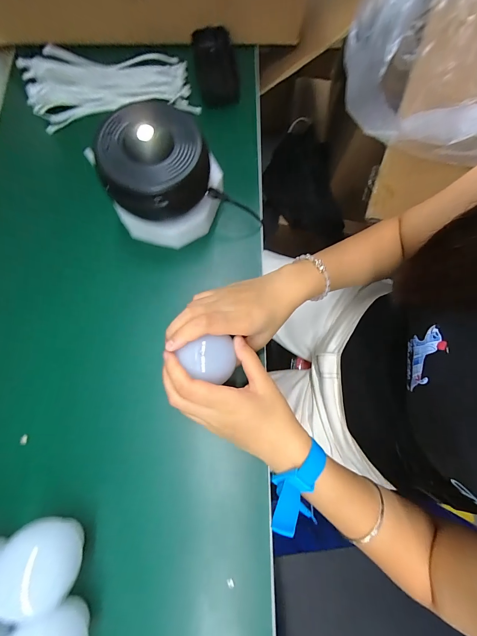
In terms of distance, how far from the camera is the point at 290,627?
0.394 metres

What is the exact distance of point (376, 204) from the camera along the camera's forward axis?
405mm

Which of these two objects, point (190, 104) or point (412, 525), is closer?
point (412, 525)

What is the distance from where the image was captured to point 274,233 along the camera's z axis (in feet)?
2.344

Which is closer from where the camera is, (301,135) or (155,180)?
(155,180)

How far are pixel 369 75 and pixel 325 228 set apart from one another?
395 mm

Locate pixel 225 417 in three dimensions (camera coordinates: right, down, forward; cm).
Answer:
(-1.1, 8.5, 23.9)

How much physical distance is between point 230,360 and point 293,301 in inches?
3.62

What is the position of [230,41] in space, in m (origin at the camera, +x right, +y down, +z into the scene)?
(-0.012, -0.389, 0.397)

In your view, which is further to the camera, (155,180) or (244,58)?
(244,58)

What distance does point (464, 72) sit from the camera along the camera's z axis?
13.09 inches

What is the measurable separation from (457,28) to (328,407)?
48.6 centimetres

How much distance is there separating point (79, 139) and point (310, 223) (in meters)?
0.490

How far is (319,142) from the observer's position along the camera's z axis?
26.58 inches

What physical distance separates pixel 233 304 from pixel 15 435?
317mm

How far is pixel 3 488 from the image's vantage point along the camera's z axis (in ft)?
1.005

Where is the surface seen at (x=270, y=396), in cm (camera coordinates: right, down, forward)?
(2.9, 7.1, 25.6)

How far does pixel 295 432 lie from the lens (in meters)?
0.252

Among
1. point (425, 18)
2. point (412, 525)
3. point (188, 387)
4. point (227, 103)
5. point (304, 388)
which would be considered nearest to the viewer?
point (188, 387)

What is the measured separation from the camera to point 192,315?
0.249m

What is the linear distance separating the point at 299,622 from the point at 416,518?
284 mm

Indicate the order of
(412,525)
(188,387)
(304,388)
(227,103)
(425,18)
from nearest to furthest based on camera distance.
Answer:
(188,387)
(412,525)
(425,18)
(227,103)
(304,388)

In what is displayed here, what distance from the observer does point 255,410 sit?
0.800 feet
